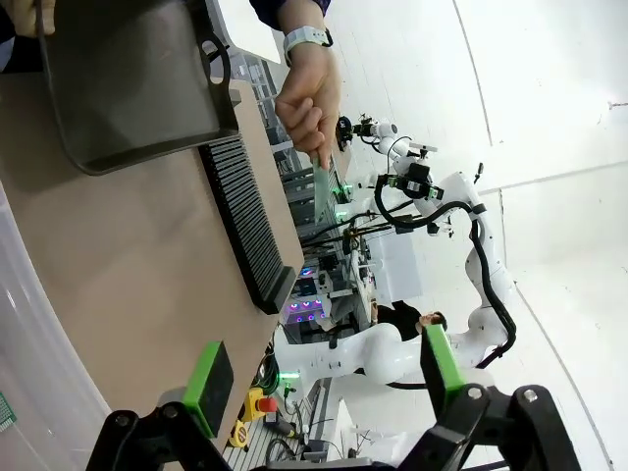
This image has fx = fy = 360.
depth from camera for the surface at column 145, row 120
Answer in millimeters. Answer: 411 mm
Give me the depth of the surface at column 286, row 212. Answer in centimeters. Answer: 106.4 cm
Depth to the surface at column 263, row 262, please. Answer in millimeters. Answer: 781 mm
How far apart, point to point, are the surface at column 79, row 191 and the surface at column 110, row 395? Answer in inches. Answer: 9.2 in
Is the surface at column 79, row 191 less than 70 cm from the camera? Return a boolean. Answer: true
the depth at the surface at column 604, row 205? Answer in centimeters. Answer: 390.5 cm
